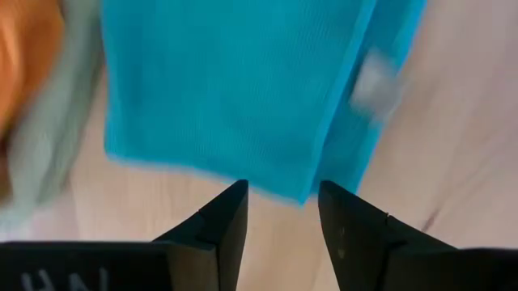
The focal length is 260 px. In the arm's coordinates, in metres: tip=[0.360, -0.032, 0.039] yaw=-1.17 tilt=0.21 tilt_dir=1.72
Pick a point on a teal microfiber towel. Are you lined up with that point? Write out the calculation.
Teal microfiber towel: at (232, 71)
Spot straight below the gripper: (293, 164)
Offset right in the image: about -0.031 m
Offset up in the image: about 0.049 m
Image right, in the arm's axes = (cos(yaw), sin(yaw)) = (cos(-1.17), sin(-1.17)) = (0.390, -0.921)
Image up, in the arm's axes = (-sin(yaw), cos(yaw)) = (0.921, 0.390)
Move = offset right * image right + offset up * image up = -0.031 * (0.390, -0.921) + 0.049 * (0.921, 0.390) = (0.033, 0.048) m
Target = tip + move = (0.360, -0.032) + (0.033, 0.048) = (0.393, 0.016) m
Length of the move = sqrt(0.033^2 + 0.048^2) = 0.058 m
Lined up (within 0.02 m)? 0.058 >= 0.02, so no
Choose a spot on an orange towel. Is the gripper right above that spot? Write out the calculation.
Orange towel: at (31, 19)
Spot straight below the gripper: (293, 164)
Offset right in the image: about -0.109 m
Offset up in the image: about 0.070 m
Image right, in the arm's axes = (cos(yaw), sin(yaw)) = (cos(-1.17), sin(-1.17)) = (0.390, -0.921)
Image up, in the arm's axes = (-sin(yaw), cos(yaw)) = (0.921, 0.390)
Move = offset right * image right + offset up * image up = -0.109 * (0.390, -0.921) + 0.070 * (0.921, 0.390) = (0.022, 0.128) m
Target = tip + move = (0.360, -0.032) + (0.022, 0.128) = (0.382, 0.096) m
Length of the move = sqrt(0.022^2 + 0.128^2) = 0.130 m
Lined up (within 0.02 m)? 0.130 >= 0.02, so no
